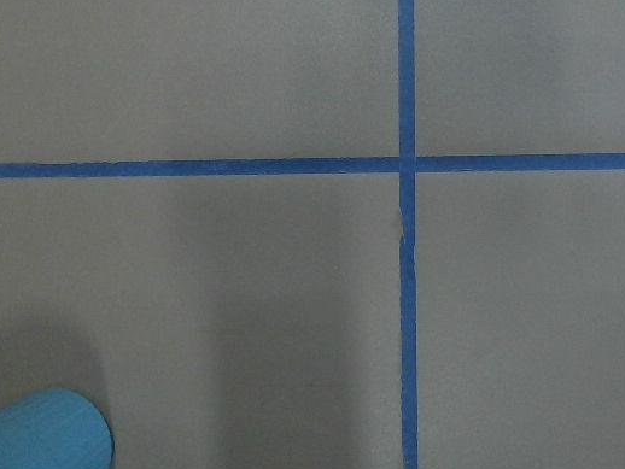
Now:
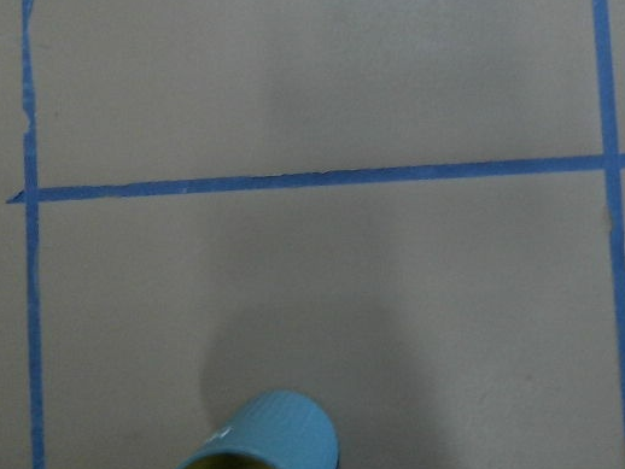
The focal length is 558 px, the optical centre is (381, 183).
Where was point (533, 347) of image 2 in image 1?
[317, 353]
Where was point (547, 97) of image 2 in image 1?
[346, 93]
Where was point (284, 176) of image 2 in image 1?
[71, 162]
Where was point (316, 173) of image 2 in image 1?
[105, 160]
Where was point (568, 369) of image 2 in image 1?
[351, 377]
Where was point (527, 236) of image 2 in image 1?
[317, 238]
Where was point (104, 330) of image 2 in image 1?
out of view
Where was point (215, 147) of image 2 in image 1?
[2, 128]
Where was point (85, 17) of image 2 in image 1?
out of view
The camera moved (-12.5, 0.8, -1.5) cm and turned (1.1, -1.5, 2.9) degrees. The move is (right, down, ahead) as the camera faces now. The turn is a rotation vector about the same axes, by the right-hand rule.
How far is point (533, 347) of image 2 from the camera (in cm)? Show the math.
Same point in image 1: (317, 353)
Lens distortion: small
Without the rotation = (317, 353) rotated by (-1.1, 1.5, -2.9) degrees = (340, 367)
Disparity in x = 340 − 533 = -193 px
Pixels from centre = 340 − 381 = -41 px
Depth = (focal length × move right − pixels from centre × move ahead) / disparity = (558 × (-12.5) − (-41) × (-1.5)) / (-193) = (-6975 − 61.5) / (-193) = -7036.5 / (-193) = 36.5 cm
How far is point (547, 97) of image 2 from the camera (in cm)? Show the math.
Same point in image 1: (346, 93)
Lens distortion: small
Without the rotation = (346, 93) rotated by (-1.1, 1.5, -2.9) degrees = (357, 106)
Disparity in x = 357 − 547 = -190 px
Pixels from centre = 357 − 381 = -24 px
Depth = (focal length × move right − pixels from centre × move ahead) / disparity = (558 × (-12.5) − (-24) × (-1.5)) / (-190) = (-6975 − 36) / (-190) = -7011 / (-190) = 36.9 cm
